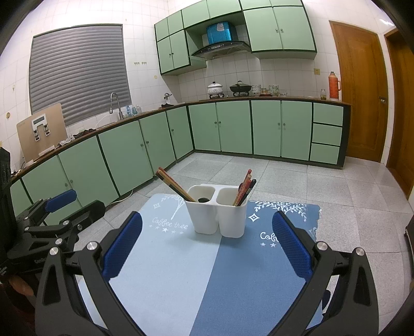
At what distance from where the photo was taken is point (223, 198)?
388 millimetres

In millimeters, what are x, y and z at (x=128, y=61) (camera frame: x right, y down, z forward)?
(-1165, -1577, 1714)

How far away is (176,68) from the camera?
2080mm

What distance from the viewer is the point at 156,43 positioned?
1.99 meters

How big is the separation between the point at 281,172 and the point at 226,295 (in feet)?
5.14

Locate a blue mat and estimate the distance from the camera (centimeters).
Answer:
(181, 271), 31.8 centimeters

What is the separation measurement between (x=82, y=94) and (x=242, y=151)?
7.318 feet

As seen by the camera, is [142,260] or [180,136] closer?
[142,260]

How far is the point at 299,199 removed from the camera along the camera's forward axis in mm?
1179

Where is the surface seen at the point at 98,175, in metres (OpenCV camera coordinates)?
(-1.049, 0.061, 1.260)

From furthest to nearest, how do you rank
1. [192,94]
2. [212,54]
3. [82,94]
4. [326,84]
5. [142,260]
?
[192,94], [212,54], [326,84], [82,94], [142,260]

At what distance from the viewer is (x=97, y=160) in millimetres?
1228

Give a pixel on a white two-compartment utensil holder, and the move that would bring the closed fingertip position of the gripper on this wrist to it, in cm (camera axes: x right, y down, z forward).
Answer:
(219,216), offset (2.6, 7.7, 24.2)

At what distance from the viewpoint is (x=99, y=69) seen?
139.8 centimetres

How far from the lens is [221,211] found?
0.35m

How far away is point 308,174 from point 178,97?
2476mm

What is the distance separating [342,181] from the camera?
123.3cm

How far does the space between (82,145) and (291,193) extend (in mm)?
1919

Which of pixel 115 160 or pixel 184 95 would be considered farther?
pixel 184 95
